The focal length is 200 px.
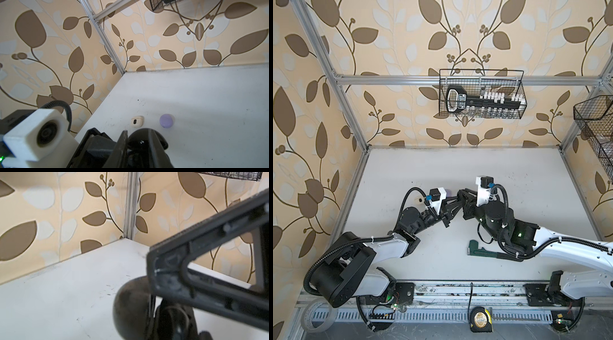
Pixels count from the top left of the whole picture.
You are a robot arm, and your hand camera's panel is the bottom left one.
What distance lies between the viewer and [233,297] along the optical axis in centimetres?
6.7

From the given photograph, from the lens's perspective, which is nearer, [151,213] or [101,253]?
[101,253]

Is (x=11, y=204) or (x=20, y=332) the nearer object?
(x=20, y=332)

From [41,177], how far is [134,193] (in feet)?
1.243

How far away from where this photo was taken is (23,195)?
0.552 m

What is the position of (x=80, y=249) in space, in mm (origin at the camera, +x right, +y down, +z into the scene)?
(-179, -28, 749)

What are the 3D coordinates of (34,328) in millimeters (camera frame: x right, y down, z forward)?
(-179, 123, 435)

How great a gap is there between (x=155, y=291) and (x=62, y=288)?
0.509 meters

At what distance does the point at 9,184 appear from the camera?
518mm

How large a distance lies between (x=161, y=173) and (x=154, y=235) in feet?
0.825

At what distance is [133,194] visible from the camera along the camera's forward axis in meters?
0.849

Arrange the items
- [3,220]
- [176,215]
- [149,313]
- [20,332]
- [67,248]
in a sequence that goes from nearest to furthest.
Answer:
[149,313], [20,332], [3,220], [67,248], [176,215]

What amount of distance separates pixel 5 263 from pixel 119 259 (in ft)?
0.966

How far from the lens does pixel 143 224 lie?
88.8cm

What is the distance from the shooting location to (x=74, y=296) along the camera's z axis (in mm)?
524

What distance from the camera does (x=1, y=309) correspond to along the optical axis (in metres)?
0.482

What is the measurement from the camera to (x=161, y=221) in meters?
0.826
